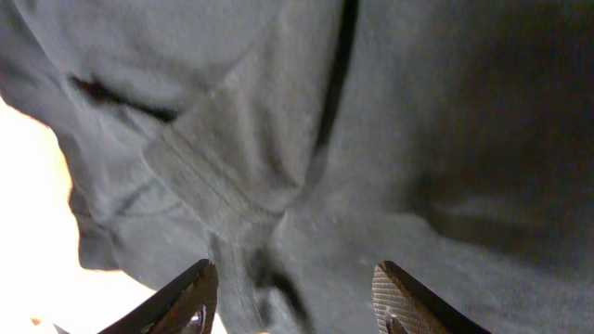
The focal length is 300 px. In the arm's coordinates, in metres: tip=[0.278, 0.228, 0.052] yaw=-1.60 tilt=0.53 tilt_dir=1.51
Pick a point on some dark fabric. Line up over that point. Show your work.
Dark fabric: at (406, 173)
Spot straight below the gripper: (359, 195)
Offset right in the picture ~ 0.019 m
Offset up in the picture ~ 0.016 m
Picture right, in the arm's axes = (cos(yaw), sin(yaw)) = (cos(-1.60), sin(-1.60)) = (-0.029, -1.000)
Picture up, in the arm's axes = (-sin(yaw), cos(yaw)) = (1.000, -0.029)
Move = offset right * picture right + offset up * picture up = 0.019 * (-0.029, -1.000) + 0.016 * (1.000, -0.029) = (0.015, -0.019) m
Target = tip + move = (0.278, 0.228) + (0.015, -0.019) = (0.293, 0.209) m
Distance to move = sqrt(0.015**2 + (-0.019)**2) = 0.024 m
Lined up already (within 0.02 m)? 0.024 >= 0.02, so no
